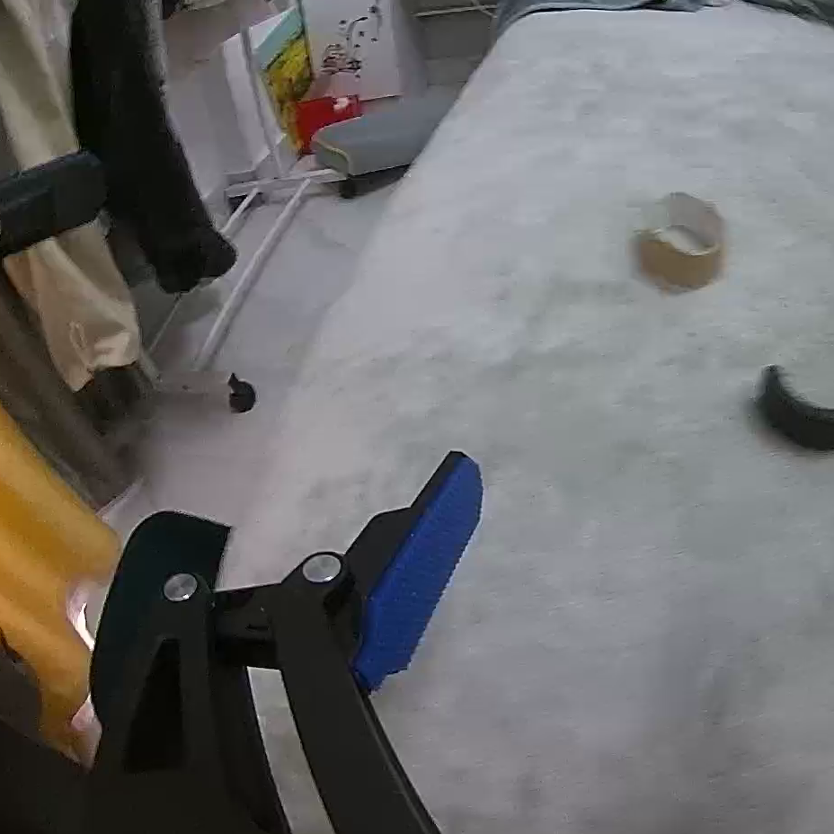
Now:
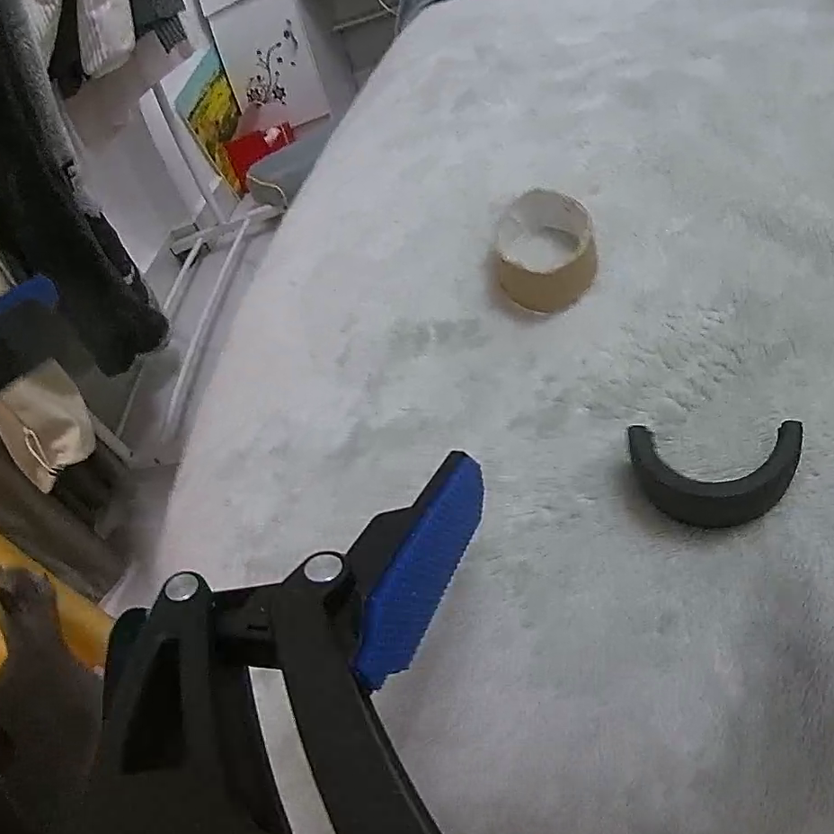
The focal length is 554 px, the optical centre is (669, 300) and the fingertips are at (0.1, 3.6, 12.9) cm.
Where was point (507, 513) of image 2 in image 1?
[658, 423]
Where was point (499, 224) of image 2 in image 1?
[645, 213]
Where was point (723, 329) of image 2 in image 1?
[821, 320]
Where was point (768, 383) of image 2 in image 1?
out of view
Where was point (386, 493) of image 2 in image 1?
[552, 401]
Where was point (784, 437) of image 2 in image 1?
out of view
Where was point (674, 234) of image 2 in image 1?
[781, 247]
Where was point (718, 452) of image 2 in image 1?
[822, 395]
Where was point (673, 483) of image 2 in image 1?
[799, 406]
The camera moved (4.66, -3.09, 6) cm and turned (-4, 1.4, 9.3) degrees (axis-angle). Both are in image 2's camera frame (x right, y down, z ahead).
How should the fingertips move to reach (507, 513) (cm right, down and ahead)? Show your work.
Match in image 1: (658, 423)
Lens distortion: too large to triangulate
Estimated depth ~ 15.2 cm
Right of the camera ~ -4.9 cm
Down from the camera ~ 6.4 cm
Offset = (right, down, depth) - fingertips = (-4.9, 6.4, 15.2) - (0.1, 3.6, 12.9) = (-5.0, 2.8, 2.3) cm
Between the fingers? no
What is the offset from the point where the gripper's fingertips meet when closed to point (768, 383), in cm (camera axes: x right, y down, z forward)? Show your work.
Match in image 1: out of view, so can't triangulate
Estimated depth ~ 18.2 cm
Right of the camera = (x - centre x) * depth / focal length = (768 - 669) * 18.2 / 554 = 3.3 cm
Down from the camera = (y - centre y) * depth / focal length = (383 - 300) * 18.2 / 554 = 2.7 cm
Offset = (right, down, depth) - fingertips = (3.3, 2.7, 18.2) - (0.1, 3.6, 12.9) = (3.2, -0.9, 5.3) cm
Between the fingers? no
